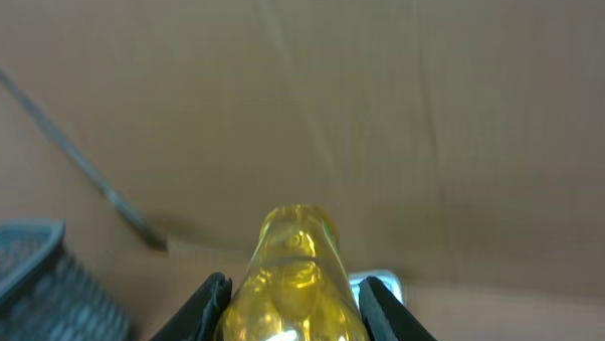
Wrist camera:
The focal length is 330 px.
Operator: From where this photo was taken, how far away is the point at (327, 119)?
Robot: 400 millimeters
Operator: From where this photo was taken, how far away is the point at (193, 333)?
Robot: 68 millimeters
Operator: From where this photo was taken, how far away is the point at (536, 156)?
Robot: 326 millimeters
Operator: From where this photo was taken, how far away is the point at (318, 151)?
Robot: 440 millimeters
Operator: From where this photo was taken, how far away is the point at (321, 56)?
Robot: 352 millimeters
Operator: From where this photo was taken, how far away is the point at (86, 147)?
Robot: 732 millimeters
